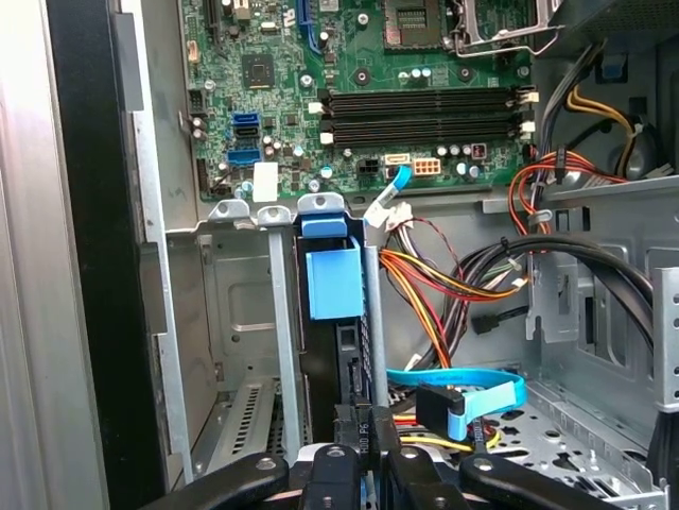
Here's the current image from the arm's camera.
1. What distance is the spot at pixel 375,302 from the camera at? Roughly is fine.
17 cm
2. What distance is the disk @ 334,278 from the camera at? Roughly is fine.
16 cm
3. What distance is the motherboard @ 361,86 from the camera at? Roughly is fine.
30 cm
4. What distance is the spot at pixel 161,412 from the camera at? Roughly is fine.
15 cm
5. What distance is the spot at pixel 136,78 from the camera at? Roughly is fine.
14 cm
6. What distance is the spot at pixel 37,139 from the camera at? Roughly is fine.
30 cm
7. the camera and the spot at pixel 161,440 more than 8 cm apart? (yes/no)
Yes
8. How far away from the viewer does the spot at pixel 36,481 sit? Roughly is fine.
32 cm
